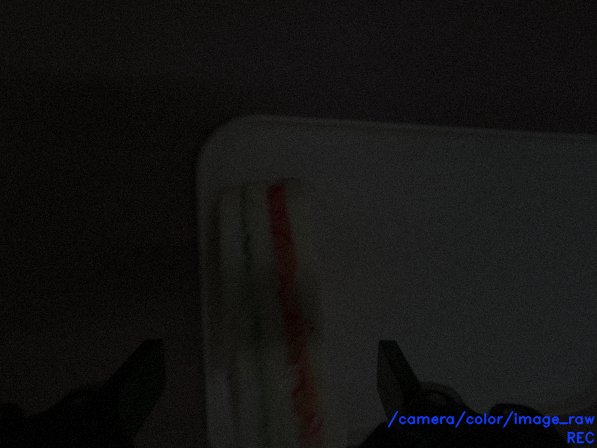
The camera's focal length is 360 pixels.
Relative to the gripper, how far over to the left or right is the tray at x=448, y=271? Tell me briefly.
Probably 125 mm right.
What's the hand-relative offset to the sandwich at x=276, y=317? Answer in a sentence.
It's 0 mm right, 6 mm up and 15 mm forward.
